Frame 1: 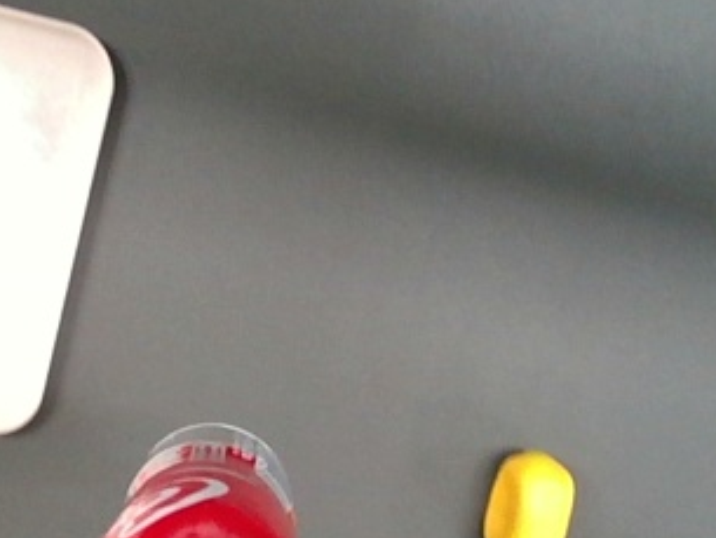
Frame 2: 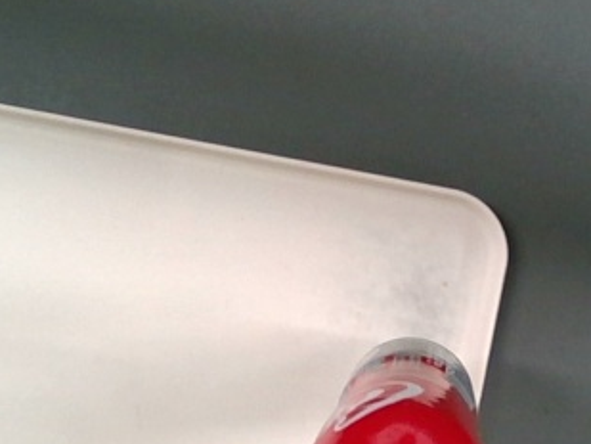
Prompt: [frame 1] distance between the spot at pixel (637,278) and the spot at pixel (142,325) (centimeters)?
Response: 31.9

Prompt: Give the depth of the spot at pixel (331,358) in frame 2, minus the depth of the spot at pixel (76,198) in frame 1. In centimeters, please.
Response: -16.5

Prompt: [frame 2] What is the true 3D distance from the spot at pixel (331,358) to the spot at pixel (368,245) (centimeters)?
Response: 6.5

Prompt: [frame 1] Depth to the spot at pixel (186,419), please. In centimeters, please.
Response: 58.4

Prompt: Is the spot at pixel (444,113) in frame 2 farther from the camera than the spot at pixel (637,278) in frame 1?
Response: No

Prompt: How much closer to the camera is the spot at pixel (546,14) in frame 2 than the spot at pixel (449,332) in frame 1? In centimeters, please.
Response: 20.6

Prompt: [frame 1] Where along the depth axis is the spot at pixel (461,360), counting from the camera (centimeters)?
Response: 60.0

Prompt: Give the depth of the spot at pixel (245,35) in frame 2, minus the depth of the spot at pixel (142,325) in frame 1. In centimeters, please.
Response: -15.9

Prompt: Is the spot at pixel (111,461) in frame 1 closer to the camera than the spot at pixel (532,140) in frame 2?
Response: No

